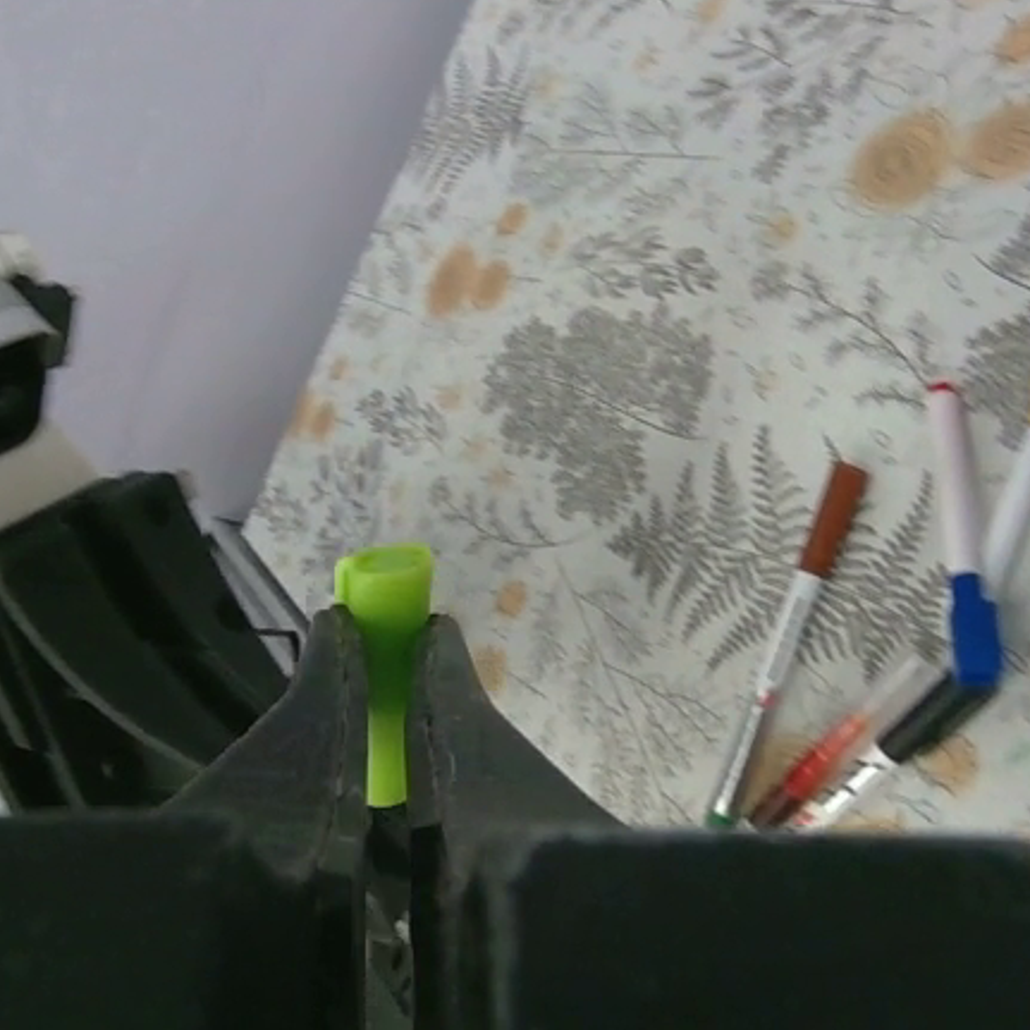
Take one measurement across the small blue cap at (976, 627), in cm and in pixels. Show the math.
Real span ~ 3.4 cm
Edges: (976, 577), (976, 687)
Apparent span = 687 - 577 = 110 px
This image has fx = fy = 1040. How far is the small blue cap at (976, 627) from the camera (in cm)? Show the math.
Distance from the camera = focal length * real span / apparent span = 1040 * 3.4 / 110 = 32.1 cm
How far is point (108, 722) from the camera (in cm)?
25.2
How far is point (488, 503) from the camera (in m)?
0.537
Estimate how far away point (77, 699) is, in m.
0.248
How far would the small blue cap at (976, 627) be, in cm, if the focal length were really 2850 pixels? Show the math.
Distance from the camera = focal length * real span / apparent span = 2850 * 3.4 / 110 = 88.1 cm
